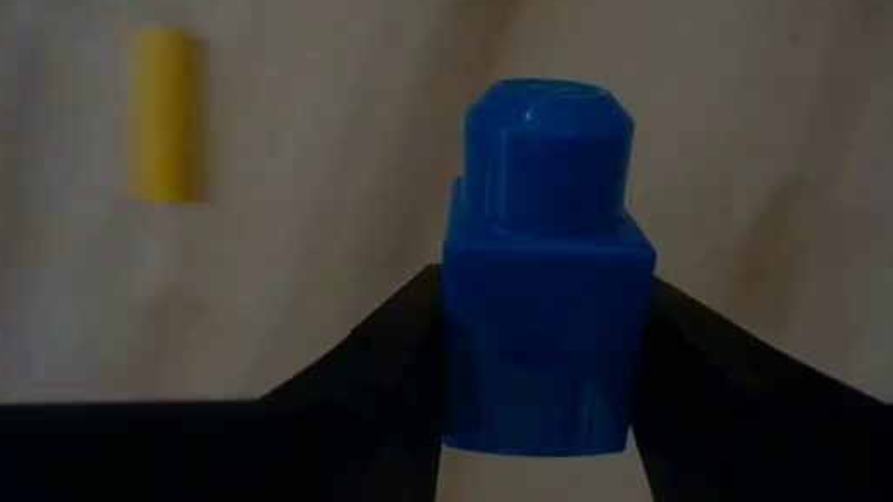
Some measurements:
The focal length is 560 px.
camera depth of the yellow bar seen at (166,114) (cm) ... 24
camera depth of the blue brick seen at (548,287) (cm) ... 8
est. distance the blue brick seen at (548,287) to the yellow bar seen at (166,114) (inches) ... 9
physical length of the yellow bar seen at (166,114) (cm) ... 8
